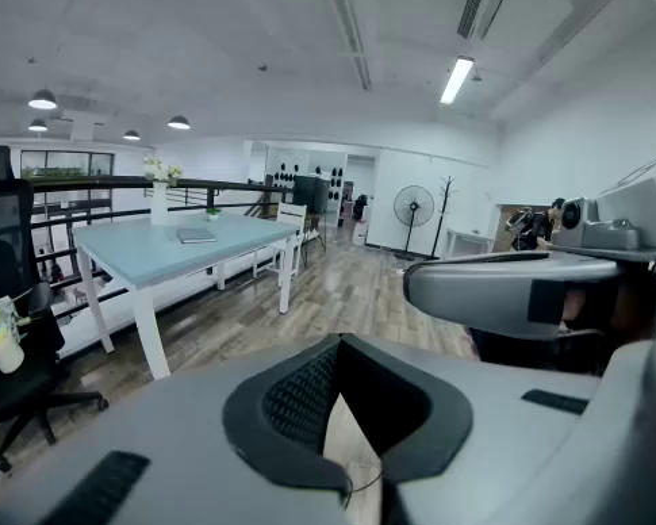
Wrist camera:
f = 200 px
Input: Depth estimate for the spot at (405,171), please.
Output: 12.2 feet from the camera.
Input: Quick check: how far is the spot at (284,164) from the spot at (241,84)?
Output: roughly 9.2 feet
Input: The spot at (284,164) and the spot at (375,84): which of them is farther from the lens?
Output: The spot at (284,164) is further.
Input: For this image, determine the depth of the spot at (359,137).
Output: Maybe 12.3 feet.
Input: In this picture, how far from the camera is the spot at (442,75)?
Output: 7.8 feet, roughly.
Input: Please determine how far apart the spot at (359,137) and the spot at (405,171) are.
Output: It comes to 4.0 feet.
